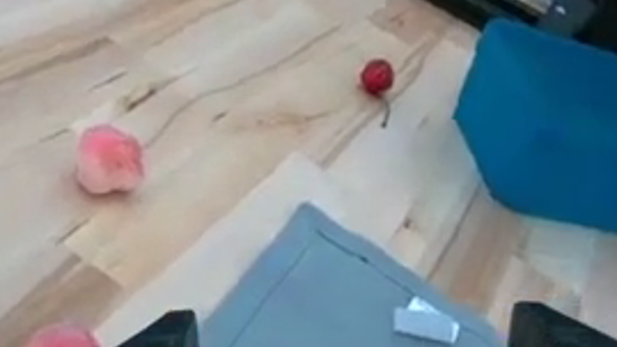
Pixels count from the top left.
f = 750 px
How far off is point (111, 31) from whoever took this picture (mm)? 440 mm
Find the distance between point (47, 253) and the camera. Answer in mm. 293 mm
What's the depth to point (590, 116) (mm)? 550 mm
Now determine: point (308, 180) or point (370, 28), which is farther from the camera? point (370, 28)
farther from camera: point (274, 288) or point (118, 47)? point (118, 47)
